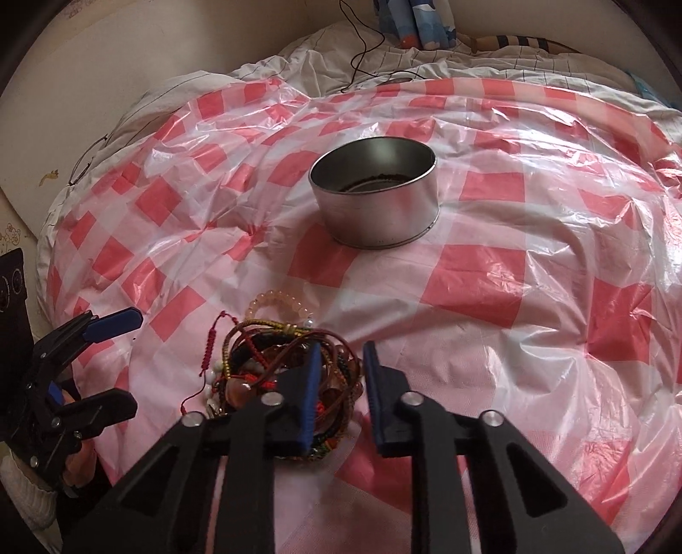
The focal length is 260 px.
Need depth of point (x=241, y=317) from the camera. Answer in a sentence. From the viewpoint of this photo, point (x=241, y=317) is 19.8 cm away.
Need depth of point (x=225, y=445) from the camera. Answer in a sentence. From the viewpoint of this photo, point (x=225, y=445) is 6.2 cm away.
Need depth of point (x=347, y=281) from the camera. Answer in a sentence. From the viewpoint of this photo, point (x=347, y=281) is 17.7 cm away.
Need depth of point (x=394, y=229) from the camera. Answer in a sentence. From the viewpoint of this photo, point (x=394, y=229) is 17.8 cm away.
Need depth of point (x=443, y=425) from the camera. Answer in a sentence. From the viewpoint of this photo, point (x=443, y=425) is 6.3 cm away.
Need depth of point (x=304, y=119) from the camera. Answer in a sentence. From the viewpoint of this photo, point (x=304, y=119) is 43.6 cm away.
